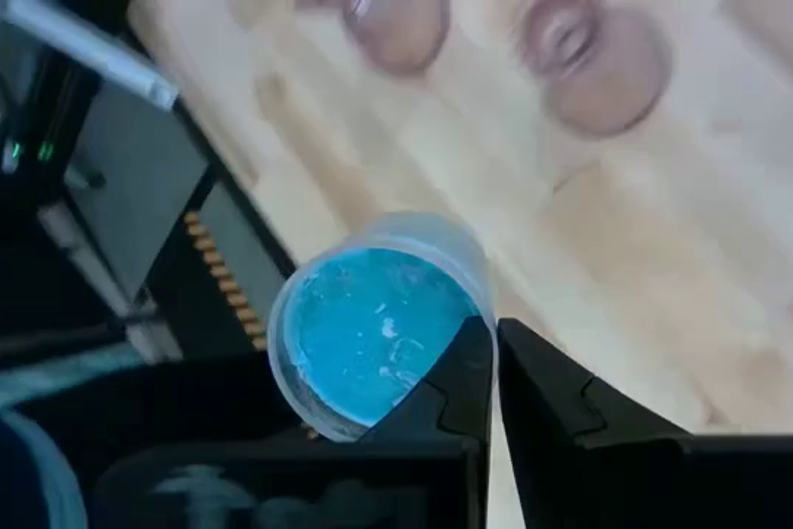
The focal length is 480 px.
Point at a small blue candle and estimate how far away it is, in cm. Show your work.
Location: (379, 309)
Edge pixels: (309, 383), (428, 263)
Size in the image = sqrt((428 - 309)^2 + (383 - 263)^2) = 169 px
Real size: about 4.3 cm
Distance = focal length * real size / size in the image = 480 * 4.3 / 169 = 12.2 cm
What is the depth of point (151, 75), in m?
0.435
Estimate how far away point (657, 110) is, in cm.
25.3
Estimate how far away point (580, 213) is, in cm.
28.0
